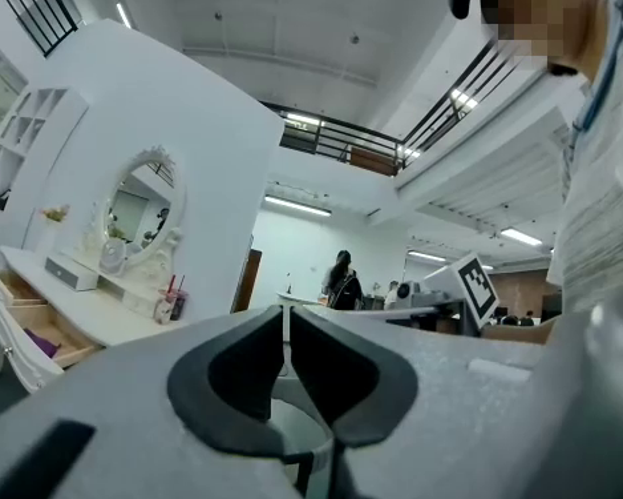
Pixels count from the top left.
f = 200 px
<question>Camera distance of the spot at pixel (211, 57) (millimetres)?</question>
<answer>3376 millimetres</answer>
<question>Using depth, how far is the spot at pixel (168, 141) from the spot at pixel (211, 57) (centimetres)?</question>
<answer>527.8 centimetres</answer>
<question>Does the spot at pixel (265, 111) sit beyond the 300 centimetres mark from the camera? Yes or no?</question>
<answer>no</answer>
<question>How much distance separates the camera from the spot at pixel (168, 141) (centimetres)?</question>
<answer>91.4 centimetres</answer>
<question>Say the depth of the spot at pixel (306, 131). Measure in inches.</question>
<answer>122.6 inches</answer>
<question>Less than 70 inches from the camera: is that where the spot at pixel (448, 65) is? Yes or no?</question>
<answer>no</answer>
